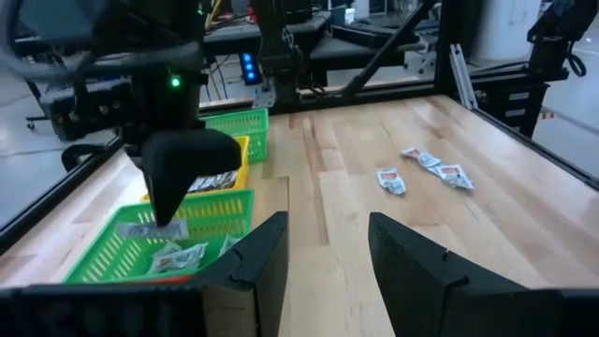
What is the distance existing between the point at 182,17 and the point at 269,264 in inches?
9.57

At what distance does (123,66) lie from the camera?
0.704 ft

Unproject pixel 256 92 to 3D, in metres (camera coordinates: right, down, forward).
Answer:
(-0.109, -0.190, 0.726)

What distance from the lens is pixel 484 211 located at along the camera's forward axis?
34.4 cm

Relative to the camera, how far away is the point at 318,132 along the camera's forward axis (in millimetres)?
607

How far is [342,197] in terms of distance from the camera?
0.40m

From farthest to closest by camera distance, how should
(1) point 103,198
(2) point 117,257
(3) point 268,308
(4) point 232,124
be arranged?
1. (4) point 232,124
2. (1) point 103,198
3. (2) point 117,257
4. (3) point 268,308

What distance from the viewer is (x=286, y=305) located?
0.897ft

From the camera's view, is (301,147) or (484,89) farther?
(484,89)

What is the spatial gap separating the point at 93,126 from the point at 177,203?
10.1 cm

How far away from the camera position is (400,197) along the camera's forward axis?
1.267ft

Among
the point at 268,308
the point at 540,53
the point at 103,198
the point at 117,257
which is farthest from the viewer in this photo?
the point at 540,53

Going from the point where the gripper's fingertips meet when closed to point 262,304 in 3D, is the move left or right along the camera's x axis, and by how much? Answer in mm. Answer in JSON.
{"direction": "left", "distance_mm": 19}

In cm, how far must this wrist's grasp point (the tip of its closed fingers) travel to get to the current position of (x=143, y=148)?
17.5

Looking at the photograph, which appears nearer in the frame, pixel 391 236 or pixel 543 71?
pixel 391 236

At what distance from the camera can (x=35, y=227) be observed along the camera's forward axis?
43.4 cm

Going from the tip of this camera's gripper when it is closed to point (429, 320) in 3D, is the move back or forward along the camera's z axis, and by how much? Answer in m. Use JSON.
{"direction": "back", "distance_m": 0.044}

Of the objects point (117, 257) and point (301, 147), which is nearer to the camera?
point (117, 257)

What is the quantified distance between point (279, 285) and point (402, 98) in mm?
724

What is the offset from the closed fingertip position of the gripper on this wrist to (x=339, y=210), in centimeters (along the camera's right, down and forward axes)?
(3.6, 2.9, 27.1)

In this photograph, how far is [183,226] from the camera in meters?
0.35

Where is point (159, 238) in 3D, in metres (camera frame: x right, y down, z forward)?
(-0.166, 0.077, 0.351)

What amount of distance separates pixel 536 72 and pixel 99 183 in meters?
1.01

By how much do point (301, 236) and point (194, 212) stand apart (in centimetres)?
12.5

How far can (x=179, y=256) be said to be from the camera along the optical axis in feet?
1.07

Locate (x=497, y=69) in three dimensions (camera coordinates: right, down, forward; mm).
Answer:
(521, -273, 803)

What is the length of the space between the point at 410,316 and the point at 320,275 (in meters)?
0.23
